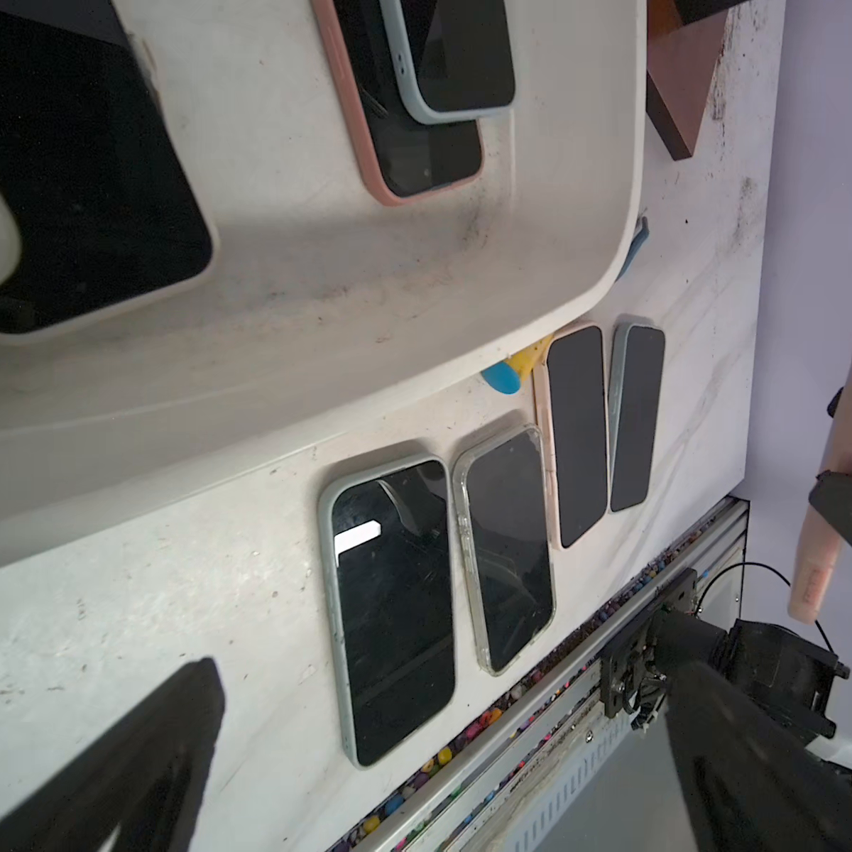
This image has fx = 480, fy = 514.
Query: Find the gripper displacement, left-right and up-down in the camera view, that aligns it with the pink-cased phone at 336,51.
Result: 4.6 cm left / 12.5 cm up
Query: Check: the grey-edged phone at 640,341 lies to the left of the end effector?
Result: no
Query: Forward distance along the approach axis, fingertips to the grey-edged phone at 640,341?
Result: 32.3 cm
